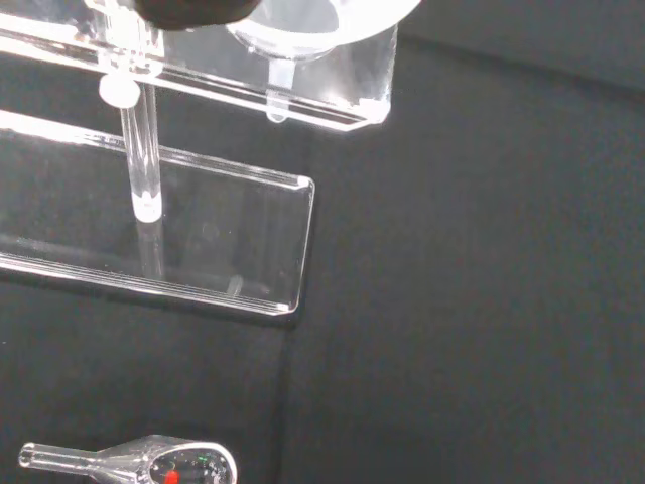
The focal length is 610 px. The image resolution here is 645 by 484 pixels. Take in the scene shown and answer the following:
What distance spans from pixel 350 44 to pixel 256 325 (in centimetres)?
19.6

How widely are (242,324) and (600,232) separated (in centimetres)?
27.7

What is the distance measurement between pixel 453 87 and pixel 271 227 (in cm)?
19.9

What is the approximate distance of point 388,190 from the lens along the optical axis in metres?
0.44

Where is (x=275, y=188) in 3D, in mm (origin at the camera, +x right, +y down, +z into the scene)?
(-34, -37, 414)

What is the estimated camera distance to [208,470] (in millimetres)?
324

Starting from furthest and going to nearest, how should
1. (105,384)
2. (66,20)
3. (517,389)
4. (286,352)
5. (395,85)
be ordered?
(395,85)
(517,389)
(286,352)
(105,384)
(66,20)

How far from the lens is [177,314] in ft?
1.20

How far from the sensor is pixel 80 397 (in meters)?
0.33

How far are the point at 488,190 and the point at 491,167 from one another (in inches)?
0.80

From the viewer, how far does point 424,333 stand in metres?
0.40

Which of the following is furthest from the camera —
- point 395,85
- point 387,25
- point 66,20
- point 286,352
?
point 395,85

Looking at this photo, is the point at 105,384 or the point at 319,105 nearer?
the point at 319,105

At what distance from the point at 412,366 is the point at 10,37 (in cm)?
27.9

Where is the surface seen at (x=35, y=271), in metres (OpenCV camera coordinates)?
(-0.166, 0.017, 0.356)

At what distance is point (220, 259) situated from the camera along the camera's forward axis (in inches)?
15.10

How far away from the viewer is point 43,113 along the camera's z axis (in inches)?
15.73

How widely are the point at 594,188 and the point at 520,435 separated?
8.17 inches

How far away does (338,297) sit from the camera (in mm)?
392

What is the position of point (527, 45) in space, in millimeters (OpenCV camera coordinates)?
(172, -168, 529)

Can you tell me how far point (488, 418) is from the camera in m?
0.38

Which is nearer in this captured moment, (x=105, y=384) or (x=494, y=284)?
(x=105, y=384)

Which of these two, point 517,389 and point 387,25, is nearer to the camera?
point 387,25
